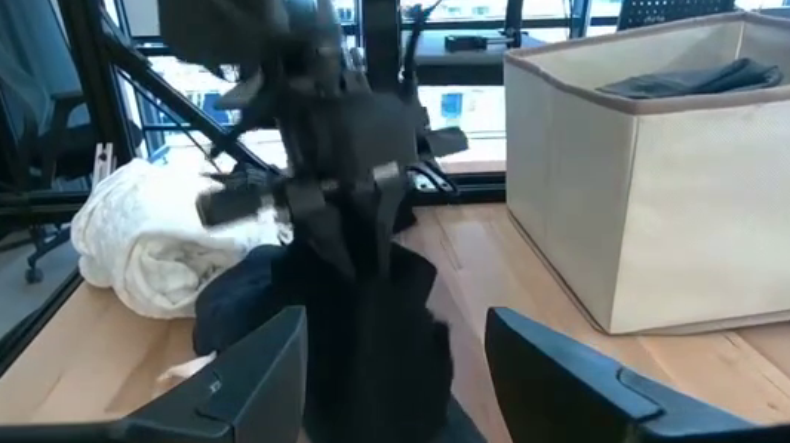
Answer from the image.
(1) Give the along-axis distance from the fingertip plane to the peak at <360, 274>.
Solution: 0.191 meters
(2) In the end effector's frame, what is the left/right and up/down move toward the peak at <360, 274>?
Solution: 0.015 meters to the left, 0.074 meters down
